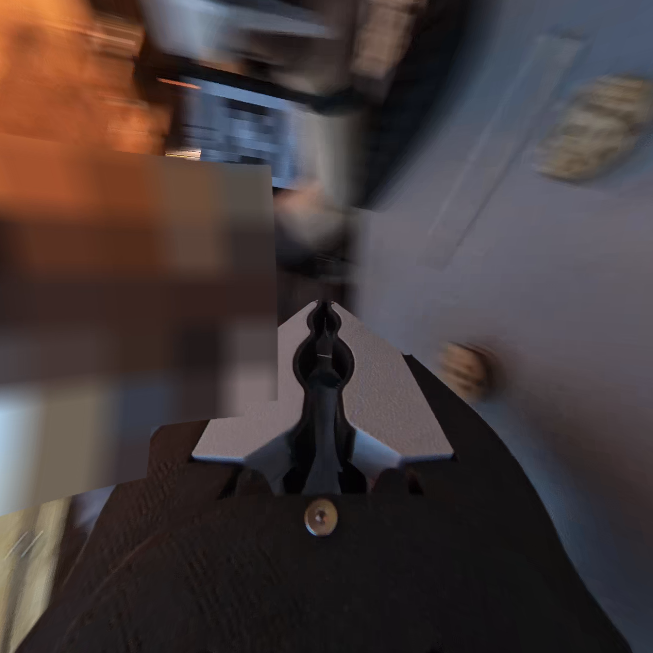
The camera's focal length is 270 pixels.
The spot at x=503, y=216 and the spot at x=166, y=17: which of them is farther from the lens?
the spot at x=503, y=216

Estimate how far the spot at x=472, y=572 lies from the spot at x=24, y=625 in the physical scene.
about 496.3 centimetres

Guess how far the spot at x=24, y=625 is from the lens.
about 270.8 centimetres

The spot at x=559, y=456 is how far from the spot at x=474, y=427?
about 4.8 centimetres

